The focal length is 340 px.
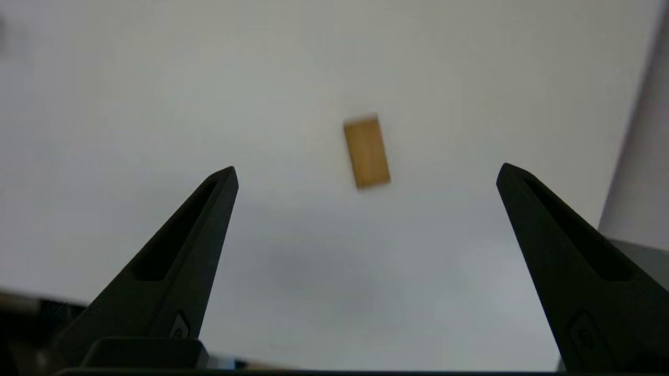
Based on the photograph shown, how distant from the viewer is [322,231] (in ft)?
1.043

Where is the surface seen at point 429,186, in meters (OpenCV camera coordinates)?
(0.093, -0.004, 0.331)

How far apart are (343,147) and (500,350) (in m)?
0.266

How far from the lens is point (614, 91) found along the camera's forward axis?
0.357m

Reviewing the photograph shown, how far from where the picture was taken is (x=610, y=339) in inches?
2.75

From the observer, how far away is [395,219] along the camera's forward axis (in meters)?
0.328

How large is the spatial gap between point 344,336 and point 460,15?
0.333m

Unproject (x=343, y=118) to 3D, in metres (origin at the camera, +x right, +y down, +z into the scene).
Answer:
(0.008, -0.067, 0.316)

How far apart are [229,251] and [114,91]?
16.9cm

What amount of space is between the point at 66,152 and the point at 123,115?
55 millimetres

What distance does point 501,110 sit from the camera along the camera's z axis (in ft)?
1.113

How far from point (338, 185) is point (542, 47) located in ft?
0.832

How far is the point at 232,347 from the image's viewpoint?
0.309 metres

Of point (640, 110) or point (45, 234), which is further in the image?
point (640, 110)

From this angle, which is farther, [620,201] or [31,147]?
[620,201]

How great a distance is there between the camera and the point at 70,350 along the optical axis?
0.200 ft

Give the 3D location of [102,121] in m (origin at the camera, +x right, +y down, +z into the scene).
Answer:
(-0.199, -0.059, 0.286)

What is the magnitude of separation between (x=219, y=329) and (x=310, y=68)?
254 millimetres

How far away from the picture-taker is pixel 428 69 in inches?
12.86

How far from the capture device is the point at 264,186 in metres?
0.308
